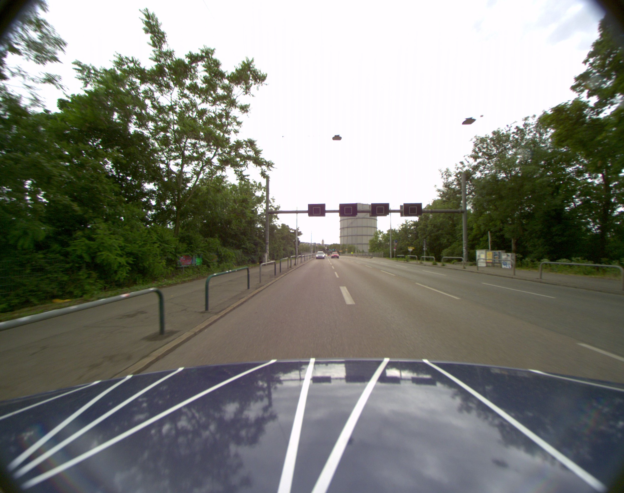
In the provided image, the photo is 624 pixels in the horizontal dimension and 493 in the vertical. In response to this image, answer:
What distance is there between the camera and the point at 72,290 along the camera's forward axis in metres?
6.86

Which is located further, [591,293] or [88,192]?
[591,293]

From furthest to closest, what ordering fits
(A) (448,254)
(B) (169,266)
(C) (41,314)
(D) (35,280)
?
(A) (448,254) > (B) (169,266) > (D) (35,280) > (C) (41,314)

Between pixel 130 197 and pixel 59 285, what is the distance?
8.61 metres

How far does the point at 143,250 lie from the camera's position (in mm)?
8906

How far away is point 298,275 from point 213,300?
7310 millimetres

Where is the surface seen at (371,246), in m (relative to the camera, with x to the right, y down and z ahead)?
(17.72, -0.86, 67.20)

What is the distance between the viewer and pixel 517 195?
18.0m

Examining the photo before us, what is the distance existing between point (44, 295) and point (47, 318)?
1405 millimetres

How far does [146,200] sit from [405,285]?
48.0ft

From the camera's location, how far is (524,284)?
36.1ft

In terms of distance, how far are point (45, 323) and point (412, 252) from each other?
49.4m

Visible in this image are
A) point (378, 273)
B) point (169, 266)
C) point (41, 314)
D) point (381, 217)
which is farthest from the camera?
point (381, 217)

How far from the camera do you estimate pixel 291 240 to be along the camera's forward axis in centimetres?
3987

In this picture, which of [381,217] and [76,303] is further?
[381,217]

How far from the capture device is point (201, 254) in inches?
539

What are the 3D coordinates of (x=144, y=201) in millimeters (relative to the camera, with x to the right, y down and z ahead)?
(-9832, -2790, 12772)

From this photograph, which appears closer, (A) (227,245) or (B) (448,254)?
(A) (227,245)

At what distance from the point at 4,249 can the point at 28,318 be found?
7.48ft

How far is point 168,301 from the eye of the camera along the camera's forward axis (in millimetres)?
6883

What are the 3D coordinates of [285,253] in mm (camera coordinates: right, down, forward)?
(-4707, 700, 37644)

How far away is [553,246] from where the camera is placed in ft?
79.4

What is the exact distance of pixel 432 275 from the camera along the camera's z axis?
14.1m
